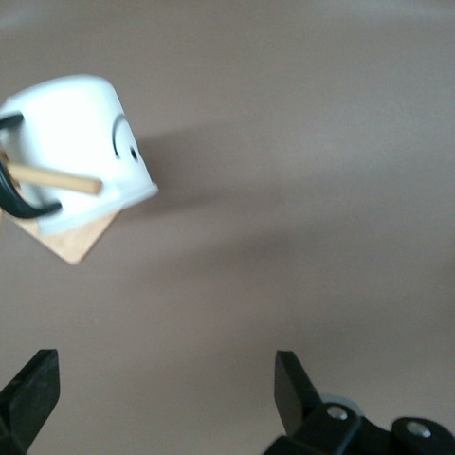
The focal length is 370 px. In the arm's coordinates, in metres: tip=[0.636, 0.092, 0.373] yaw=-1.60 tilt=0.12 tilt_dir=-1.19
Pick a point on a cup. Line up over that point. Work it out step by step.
Cup: at (80, 153)
Where the gripper would land: (157, 263)
Error right in the image ≈ -0.049 m
Error up in the image ≈ 0.110 m
Image right, in the arm's axes = (cos(yaw), sin(yaw)) = (cos(-1.60), sin(-1.60)) = (-0.029, -1.000)
Image up, in the arm's axes = (-sin(yaw), cos(yaw)) = (1.000, -0.029)
Move = error right × image right + error up × image up = -0.049 × (-0.029, -1.000) + 0.110 × (1.000, -0.029) = (0.111, 0.046) m
Goal = tip + move = (0.636, 0.092) + (0.111, 0.046) = (0.747, 0.138) m
Distance to move = √(0.111² + 0.046²) = 0.120 m
Lined up to begin with (within 0.02 m)? 0.120 ≥ 0.02, so no
